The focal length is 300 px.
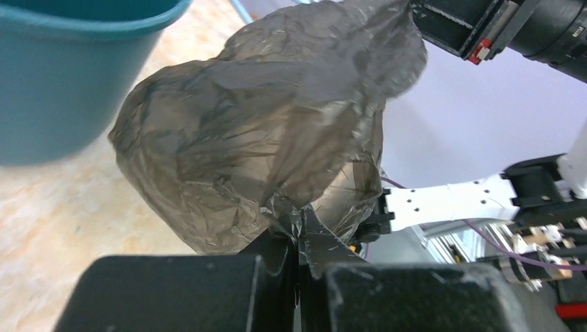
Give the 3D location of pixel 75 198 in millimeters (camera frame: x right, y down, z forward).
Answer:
(-277, 40, 368)

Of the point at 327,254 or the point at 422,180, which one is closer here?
the point at 327,254

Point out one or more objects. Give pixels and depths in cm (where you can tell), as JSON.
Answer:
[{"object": "bag", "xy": [264, 131]}, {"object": "bin", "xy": [62, 77], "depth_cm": 21.2}]

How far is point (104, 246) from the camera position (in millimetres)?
367

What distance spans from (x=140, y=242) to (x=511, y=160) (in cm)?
77.3

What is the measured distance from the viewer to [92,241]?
36.1cm

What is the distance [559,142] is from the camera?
2.057 feet

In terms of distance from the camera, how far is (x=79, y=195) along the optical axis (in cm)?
37.2

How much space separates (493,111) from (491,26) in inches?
20.09

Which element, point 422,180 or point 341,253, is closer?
point 341,253

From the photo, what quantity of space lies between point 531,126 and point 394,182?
1.127ft

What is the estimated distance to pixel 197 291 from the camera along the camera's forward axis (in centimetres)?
3.1

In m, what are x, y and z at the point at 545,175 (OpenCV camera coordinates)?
(0.379, 0.014, 0.454)

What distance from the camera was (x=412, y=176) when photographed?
2.742 feet

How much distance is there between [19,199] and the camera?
0.334 metres

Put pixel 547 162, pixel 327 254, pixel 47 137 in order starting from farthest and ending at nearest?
pixel 547 162
pixel 47 137
pixel 327 254

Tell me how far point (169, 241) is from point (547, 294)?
16.350 ft

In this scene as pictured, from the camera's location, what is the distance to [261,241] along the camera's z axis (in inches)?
3.60
